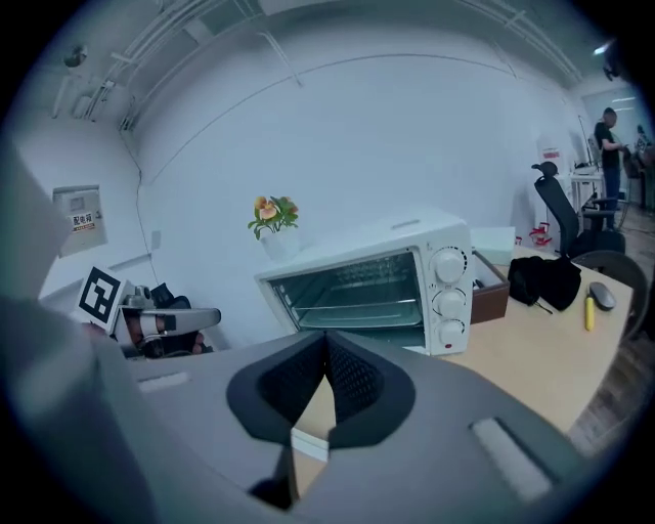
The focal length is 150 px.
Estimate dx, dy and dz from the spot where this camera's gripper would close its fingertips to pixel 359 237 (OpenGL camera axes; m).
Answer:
(0.066, 0.088, -0.180)

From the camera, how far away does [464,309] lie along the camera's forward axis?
18.7 cm

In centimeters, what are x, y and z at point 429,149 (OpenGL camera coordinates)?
(41.5, 44.0, -49.7)

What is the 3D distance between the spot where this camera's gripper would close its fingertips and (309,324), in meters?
0.307

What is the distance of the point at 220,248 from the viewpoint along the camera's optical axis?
3.399 feet

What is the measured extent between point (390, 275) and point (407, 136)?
22.42 inches

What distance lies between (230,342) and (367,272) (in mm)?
1651

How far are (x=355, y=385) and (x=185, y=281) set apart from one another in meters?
1.836

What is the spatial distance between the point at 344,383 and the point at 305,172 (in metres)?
0.758

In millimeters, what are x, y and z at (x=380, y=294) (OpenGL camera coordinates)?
(147, -107, -423)

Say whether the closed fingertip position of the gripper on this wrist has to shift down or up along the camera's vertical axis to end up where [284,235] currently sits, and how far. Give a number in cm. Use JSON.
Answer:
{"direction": "up", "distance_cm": 9.9}

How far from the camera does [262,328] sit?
1.196 metres

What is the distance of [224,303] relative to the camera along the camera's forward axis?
1189 millimetres

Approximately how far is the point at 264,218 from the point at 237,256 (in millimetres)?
894

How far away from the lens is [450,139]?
44.7cm

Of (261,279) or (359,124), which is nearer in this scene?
(261,279)

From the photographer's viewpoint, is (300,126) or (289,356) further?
(300,126)

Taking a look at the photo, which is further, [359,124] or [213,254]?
[213,254]

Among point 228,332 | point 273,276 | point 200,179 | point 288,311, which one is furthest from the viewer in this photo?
point 228,332

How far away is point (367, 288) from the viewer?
0.479m

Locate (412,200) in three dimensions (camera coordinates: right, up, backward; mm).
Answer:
(358, 241, -590)

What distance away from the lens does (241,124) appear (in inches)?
29.23

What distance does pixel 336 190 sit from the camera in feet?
2.155

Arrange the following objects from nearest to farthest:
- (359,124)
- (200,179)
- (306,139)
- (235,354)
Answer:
1. (235,354)
2. (359,124)
3. (306,139)
4. (200,179)

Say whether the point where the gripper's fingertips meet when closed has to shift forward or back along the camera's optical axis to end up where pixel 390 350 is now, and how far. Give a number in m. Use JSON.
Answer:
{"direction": "back", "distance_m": 0.029}

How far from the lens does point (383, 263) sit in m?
0.485
